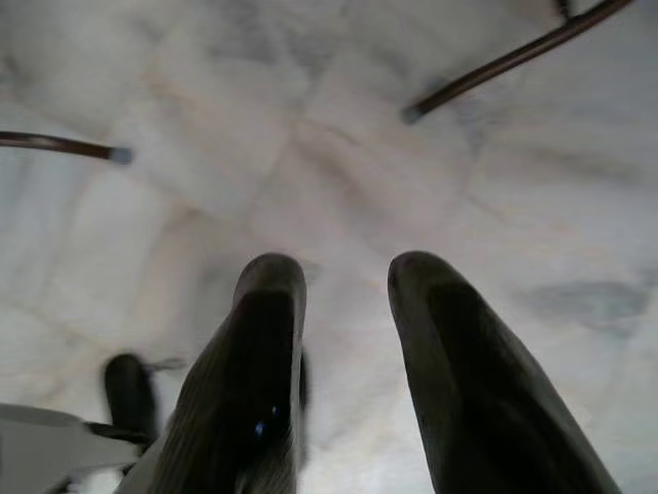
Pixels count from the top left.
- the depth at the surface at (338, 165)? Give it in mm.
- Around 655 mm.
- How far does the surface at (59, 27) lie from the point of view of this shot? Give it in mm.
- Around 829 mm.
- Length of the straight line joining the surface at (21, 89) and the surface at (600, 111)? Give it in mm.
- Around 1104 mm.
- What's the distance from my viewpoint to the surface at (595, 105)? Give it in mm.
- Around 757 mm.
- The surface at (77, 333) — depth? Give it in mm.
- Around 639 mm.
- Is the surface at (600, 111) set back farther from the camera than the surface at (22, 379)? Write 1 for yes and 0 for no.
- 1
